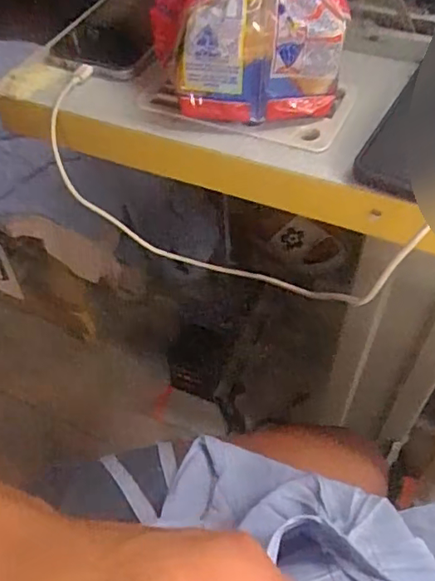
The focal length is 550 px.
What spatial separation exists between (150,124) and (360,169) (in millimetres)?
154

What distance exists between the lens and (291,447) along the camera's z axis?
1.533 ft

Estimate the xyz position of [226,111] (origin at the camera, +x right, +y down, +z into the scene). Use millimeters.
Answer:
(6, -121, 374)

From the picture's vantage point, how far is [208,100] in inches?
14.61

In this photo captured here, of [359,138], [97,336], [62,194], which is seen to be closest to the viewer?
[359,138]

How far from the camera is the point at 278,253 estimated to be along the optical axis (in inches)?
43.74

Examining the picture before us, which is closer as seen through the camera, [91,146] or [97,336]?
[91,146]

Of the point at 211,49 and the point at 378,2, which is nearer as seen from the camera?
the point at 211,49

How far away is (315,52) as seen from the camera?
0.34 meters

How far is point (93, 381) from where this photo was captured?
3.733 feet

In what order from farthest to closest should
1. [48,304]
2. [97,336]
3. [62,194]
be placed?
[97,336] > [48,304] > [62,194]

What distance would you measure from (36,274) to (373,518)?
77.1cm

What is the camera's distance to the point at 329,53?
0.34 metres

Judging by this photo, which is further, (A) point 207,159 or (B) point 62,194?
(B) point 62,194

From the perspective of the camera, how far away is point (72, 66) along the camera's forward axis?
1.401 ft

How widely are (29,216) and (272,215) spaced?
0.50m

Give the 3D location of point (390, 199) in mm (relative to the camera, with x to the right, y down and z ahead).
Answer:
(107, -57, 337)

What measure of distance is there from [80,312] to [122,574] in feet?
2.75

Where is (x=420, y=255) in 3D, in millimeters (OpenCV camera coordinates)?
(189, -33, 506)

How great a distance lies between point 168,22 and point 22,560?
35.2 centimetres

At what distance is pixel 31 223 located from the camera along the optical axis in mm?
750

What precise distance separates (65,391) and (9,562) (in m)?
0.97

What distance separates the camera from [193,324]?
1.14 metres
